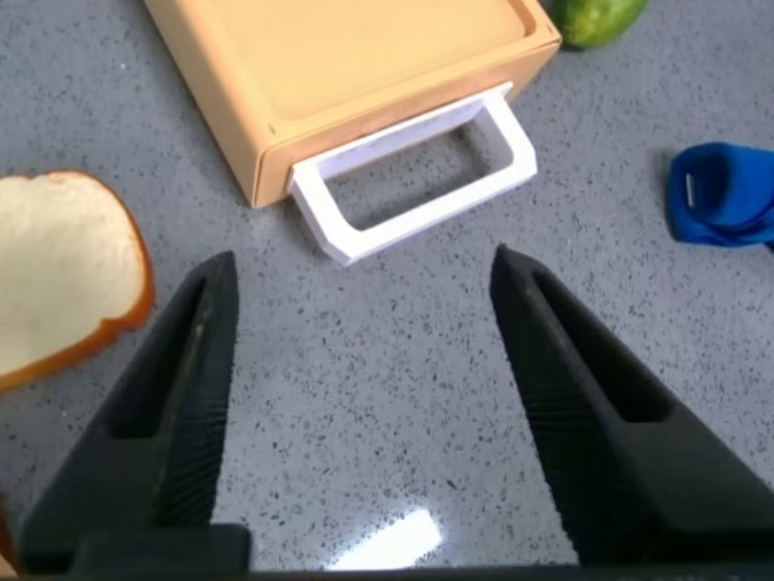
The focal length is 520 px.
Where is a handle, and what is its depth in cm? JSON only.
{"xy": [349, 242], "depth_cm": 27.8}
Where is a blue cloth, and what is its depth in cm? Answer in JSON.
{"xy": [757, 200], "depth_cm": 33.5}
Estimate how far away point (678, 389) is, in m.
0.339
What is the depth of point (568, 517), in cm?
9.0
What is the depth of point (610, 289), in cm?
35.0
